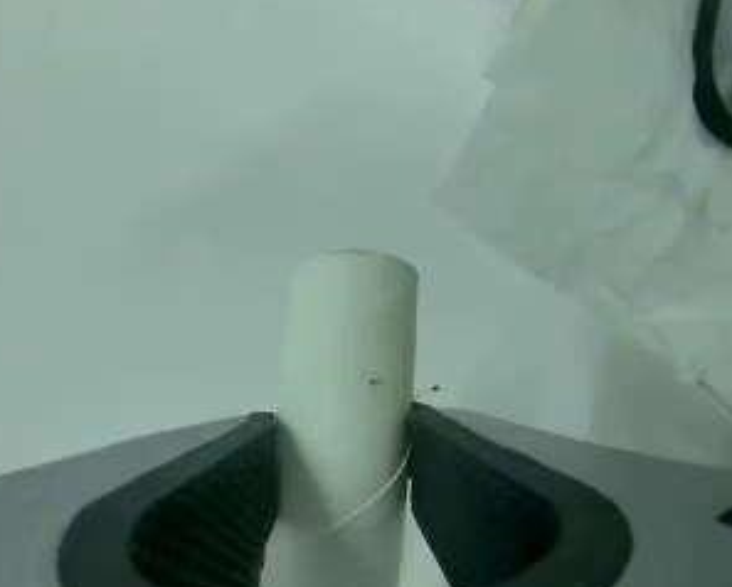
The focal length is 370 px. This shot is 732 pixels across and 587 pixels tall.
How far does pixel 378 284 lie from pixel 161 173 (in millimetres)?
234

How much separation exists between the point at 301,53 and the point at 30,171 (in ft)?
1.171

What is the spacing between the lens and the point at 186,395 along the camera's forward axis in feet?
0.658

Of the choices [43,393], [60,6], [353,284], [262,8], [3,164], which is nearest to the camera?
[353,284]

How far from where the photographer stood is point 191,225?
0.814ft

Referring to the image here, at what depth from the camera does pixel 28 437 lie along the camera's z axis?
152 mm

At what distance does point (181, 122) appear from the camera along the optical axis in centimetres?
28.8

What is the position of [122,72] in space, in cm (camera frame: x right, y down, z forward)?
(-24.6, -21.8, 28.6)

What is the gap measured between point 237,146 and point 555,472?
0.321 m

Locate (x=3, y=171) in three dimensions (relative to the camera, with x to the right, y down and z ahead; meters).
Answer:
(-0.271, -0.081, 0.194)

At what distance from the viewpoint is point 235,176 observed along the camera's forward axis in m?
0.285

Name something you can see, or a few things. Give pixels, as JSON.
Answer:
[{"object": "loose sheet", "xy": [639, 164]}]

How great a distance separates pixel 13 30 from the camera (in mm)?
247

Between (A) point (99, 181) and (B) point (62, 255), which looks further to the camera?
(A) point (99, 181)

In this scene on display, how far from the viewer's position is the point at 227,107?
32.0cm

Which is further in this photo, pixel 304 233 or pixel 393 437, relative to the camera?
pixel 304 233

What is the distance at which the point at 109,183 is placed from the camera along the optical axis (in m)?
0.232

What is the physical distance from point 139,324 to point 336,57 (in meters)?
0.427
